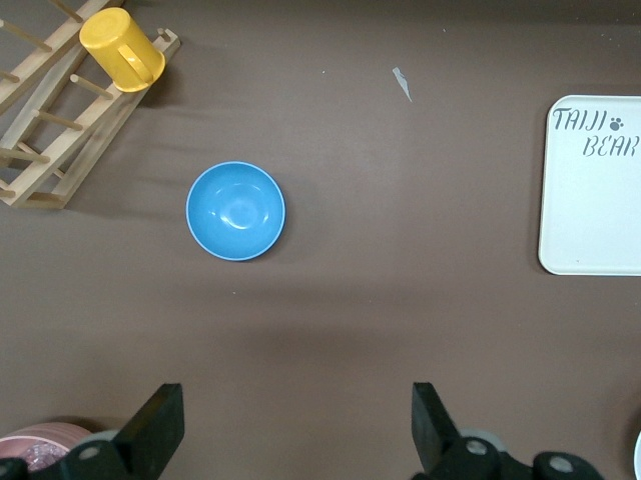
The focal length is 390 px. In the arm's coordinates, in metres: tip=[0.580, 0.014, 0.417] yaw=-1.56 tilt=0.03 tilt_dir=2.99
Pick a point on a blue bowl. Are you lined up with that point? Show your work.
Blue bowl: pixel (234, 209)
Going straight down, the gripper lands at: (318, 252)
Error right in the picture ~ -0.119 m
Error up in the picture ~ 0.068 m
Picture right, in the arm's axes = (cos(yaw), sin(yaw)) = (cos(-1.56), sin(-1.56)) = (0.011, -1.000)
Picture up, in the arm's axes = (-sin(yaw), cos(yaw)) = (1.000, 0.011)
Move = error right * picture right + error up * picture up = -0.119 * (0.011, -1.000) + 0.068 * (1.000, 0.011) = (0.067, 0.120) m
Target = tip + move = (0.580, 0.014) + (0.067, 0.120) = (0.647, 0.134) m
Length of the move = sqrt(0.067**2 + 0.120**2) = 0.137 m
Lined up (within 0.02 m)? 0.137 >= 0.02, so no
